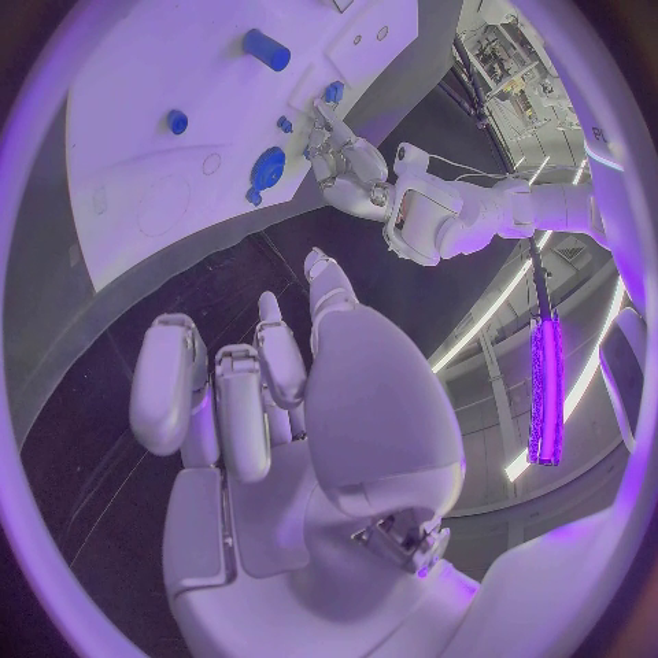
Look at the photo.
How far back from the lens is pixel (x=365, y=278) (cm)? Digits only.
106.8

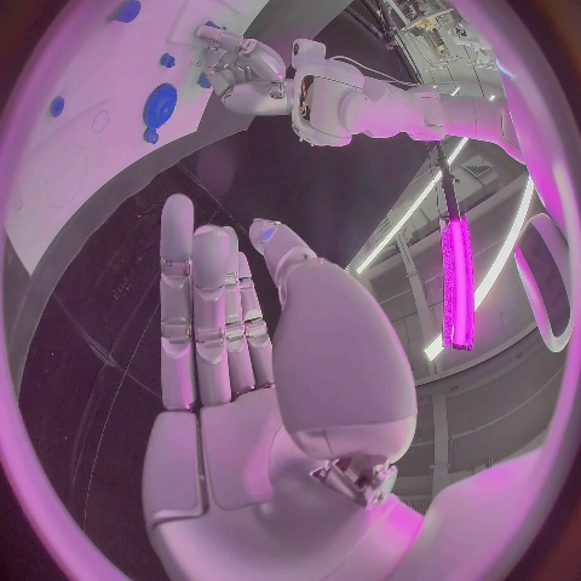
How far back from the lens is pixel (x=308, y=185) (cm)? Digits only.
97.6

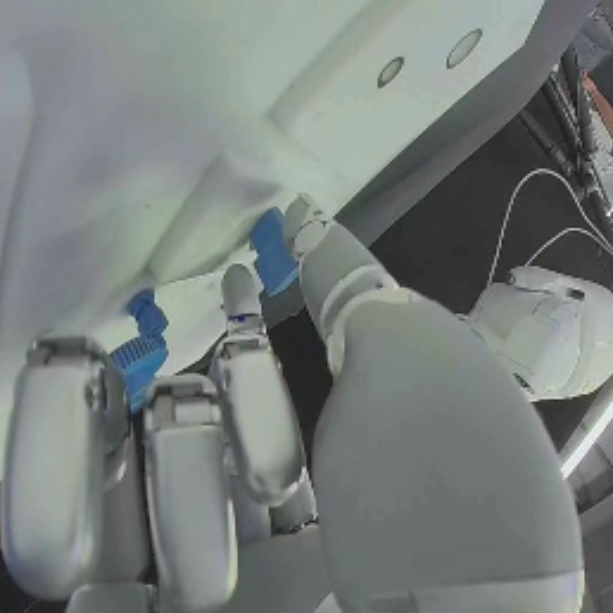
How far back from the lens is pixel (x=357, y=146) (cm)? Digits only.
15.2

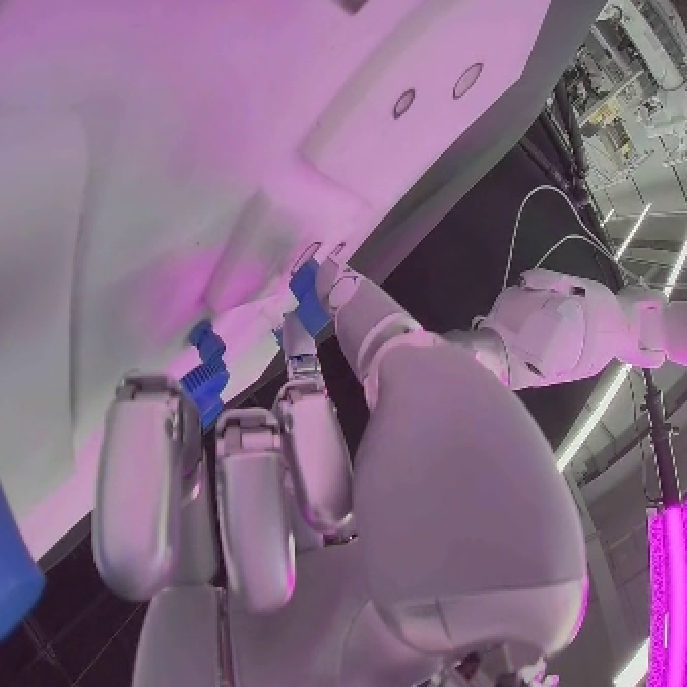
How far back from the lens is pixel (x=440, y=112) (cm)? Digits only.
12.9

